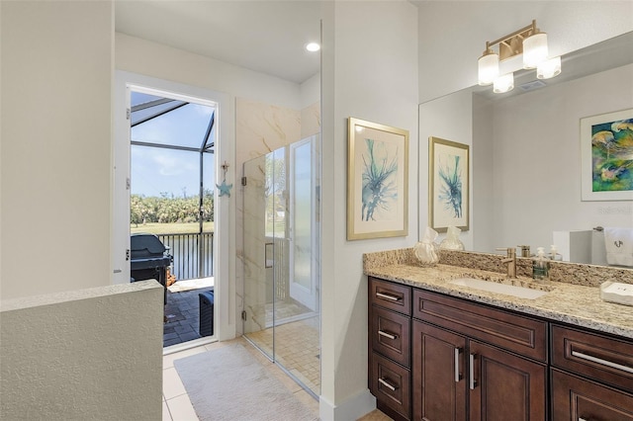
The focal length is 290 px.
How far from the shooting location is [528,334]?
47.3 inches

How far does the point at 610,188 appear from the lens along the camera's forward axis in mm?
1480

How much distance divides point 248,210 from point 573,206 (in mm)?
2622

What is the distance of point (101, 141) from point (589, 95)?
2745mm

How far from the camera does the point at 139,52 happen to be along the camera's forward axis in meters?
2.57

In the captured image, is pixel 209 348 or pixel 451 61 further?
pixel 209 348

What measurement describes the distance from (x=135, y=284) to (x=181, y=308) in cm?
367

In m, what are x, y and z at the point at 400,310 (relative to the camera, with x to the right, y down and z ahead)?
(0.50, 0.60, 1.74)

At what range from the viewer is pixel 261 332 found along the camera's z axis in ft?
9.88

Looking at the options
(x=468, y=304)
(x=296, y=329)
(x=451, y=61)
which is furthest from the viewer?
(x=296, y=329)

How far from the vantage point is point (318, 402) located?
206 cm

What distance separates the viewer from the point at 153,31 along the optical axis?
2.48m

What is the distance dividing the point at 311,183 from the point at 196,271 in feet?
13.7

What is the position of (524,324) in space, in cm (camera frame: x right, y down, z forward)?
(86, 47, 121)

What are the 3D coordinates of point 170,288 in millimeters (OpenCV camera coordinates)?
(-2476, 1318, 4965)

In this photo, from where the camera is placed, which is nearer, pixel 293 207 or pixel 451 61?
pixel 451 61

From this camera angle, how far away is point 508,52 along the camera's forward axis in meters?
1.76

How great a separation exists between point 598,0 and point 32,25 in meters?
2.92

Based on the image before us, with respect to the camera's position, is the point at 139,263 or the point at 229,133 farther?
the point at 139,263

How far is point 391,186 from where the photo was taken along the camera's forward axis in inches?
83.3

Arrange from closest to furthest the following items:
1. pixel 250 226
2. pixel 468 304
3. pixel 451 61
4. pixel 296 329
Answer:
pixel 468 304, pixel 451 61, pixel 296 329, pixel 250 226

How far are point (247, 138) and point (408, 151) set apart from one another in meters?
1.74

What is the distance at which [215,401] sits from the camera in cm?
204
